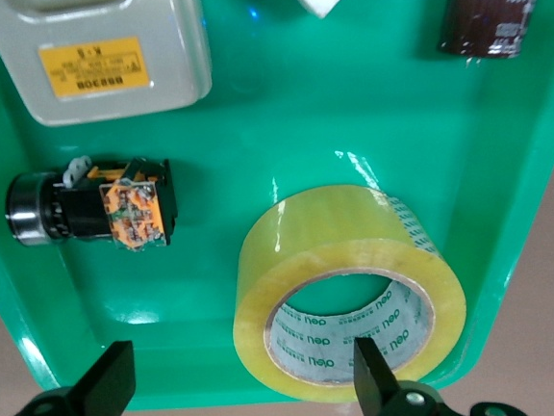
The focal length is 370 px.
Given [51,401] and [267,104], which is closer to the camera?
[51,401]

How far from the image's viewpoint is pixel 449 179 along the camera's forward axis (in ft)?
0.635

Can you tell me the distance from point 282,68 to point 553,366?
29.3cm

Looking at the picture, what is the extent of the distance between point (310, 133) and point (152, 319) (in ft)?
0.500

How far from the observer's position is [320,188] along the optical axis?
0.192 metres

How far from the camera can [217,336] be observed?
0.799 feet

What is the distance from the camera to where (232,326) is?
240 mm

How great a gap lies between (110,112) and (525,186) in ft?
0.561

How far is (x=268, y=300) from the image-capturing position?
166 millimetres

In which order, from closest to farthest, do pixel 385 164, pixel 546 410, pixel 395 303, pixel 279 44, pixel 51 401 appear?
pixel 51 401, pixel 279 44, pixel 385 164, pixel 395 303, pixel 546 410

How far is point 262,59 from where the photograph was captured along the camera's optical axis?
158mm

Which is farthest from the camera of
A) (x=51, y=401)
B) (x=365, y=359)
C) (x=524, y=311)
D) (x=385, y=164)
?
(x=524, y=311)

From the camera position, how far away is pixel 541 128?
0.152 metres

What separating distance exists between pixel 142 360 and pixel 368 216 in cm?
17.6

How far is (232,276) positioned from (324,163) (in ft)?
0.285

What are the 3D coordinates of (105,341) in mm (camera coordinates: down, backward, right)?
(87, -241, -112)

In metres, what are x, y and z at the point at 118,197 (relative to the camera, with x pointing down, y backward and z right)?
(-0.004, -0.158, -0.068)

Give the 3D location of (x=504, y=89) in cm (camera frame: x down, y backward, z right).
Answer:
(-5.1, -16.1, 9.8)

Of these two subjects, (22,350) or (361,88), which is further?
(22,350)

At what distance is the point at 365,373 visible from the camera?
5.20 inches

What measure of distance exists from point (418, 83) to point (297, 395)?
0.560 feet

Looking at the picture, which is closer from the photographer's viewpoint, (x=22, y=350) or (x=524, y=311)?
(x=22, y=350)

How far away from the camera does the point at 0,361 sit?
0.245 metres
